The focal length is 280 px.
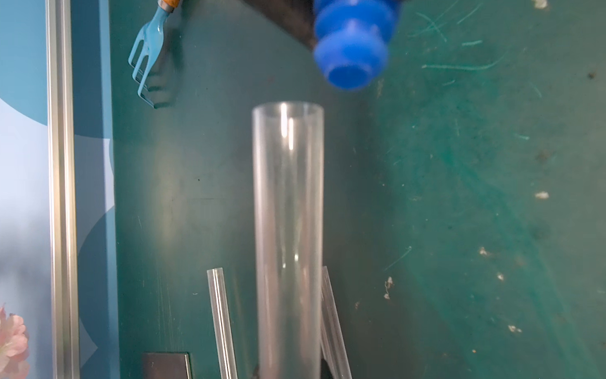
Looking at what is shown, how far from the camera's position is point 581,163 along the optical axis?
0.115 meters

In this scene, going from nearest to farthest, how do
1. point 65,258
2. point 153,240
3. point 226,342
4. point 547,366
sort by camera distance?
point 547,366 < point 226,342 < point 153,240 < point 65,258

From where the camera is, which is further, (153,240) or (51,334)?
(51,334)

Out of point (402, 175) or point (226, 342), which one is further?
point (226, 342)

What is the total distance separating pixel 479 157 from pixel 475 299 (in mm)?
62

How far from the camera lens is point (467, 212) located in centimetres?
13.7

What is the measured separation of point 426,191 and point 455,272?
0.129 ft

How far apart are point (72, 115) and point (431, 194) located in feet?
1.673

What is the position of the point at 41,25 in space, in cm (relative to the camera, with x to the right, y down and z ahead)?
(-41.9, -24.4, 43.9)

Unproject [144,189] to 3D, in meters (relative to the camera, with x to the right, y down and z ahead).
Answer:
(-0.224, 0.001, 0.380)

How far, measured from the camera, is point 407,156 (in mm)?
156

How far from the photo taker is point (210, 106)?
283mm

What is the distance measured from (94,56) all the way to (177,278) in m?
0.422

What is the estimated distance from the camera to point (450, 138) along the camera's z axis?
0.472ft

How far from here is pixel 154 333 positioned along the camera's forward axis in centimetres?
34.8

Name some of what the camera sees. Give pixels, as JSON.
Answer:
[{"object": "stopper", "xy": [352, 39]}, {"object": "clear test tube", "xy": [288, 220]}]

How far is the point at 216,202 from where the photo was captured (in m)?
0.268

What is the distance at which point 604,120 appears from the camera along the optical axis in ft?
0.369
